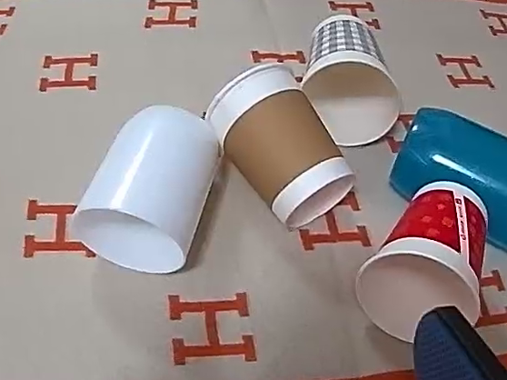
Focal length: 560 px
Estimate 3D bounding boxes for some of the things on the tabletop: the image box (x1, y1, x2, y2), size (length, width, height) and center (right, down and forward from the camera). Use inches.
- white plastic cup: [70, 105, 221, 274], [3.4, 2.6, 2.1], [-2.3, 0.0, 13.0] in
- brown paper cup: [206, 63, 355, 229], [3.4, 2.0, 2.7], [0.6, -0.7, 13.6] in

